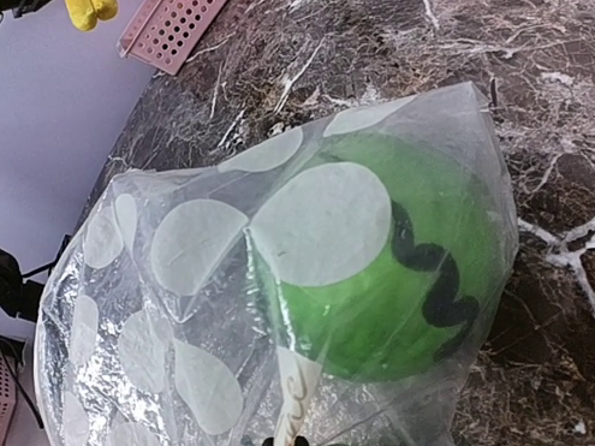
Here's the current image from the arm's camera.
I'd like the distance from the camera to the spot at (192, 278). 11.1cm.
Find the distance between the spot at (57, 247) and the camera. 72.8cm.
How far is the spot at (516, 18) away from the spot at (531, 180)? 9.5cm.
